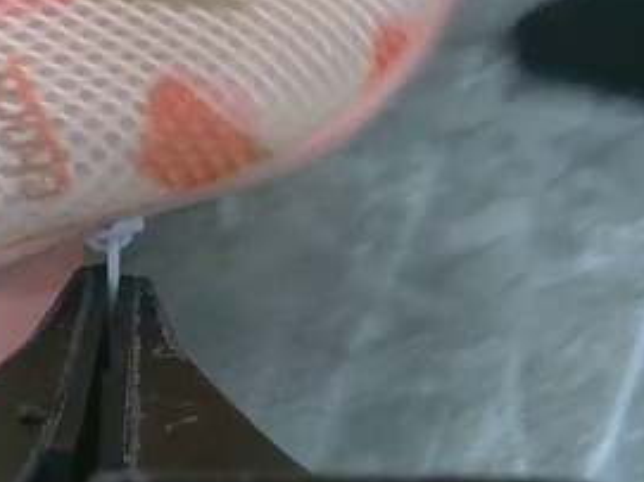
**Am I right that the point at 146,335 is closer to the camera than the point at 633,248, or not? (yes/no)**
Yes

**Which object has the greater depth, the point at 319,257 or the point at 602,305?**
The point at 602,305 is more distant.

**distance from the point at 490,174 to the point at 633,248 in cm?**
~4.9 centimetres

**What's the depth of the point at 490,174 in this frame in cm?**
Looks like 23.3 centimetres.

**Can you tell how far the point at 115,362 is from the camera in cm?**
It's about 10.4 centimetres away.

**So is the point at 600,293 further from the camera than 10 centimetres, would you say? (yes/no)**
Yes

